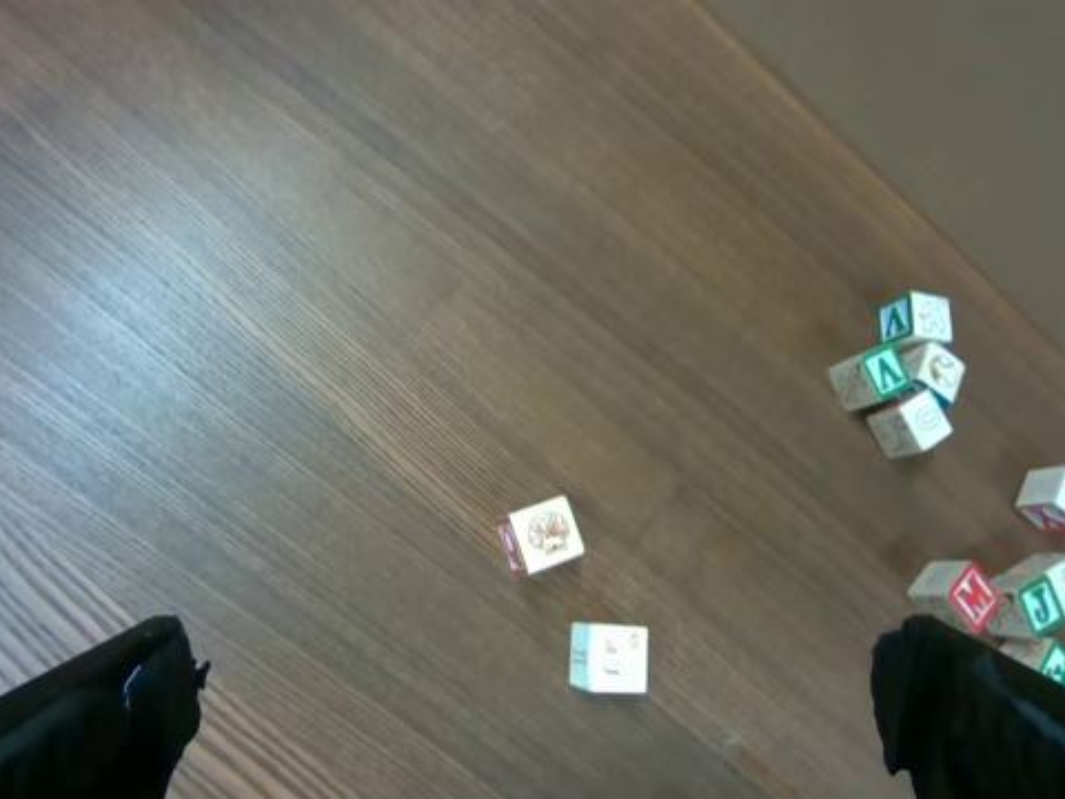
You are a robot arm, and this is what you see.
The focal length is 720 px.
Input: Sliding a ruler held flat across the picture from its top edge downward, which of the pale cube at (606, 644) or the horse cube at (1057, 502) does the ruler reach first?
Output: the horse cube
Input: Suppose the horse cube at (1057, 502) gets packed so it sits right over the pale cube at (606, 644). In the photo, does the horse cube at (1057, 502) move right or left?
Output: left
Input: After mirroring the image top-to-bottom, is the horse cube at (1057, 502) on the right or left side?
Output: right
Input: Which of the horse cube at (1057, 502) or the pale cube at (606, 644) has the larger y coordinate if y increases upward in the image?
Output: the horse cube
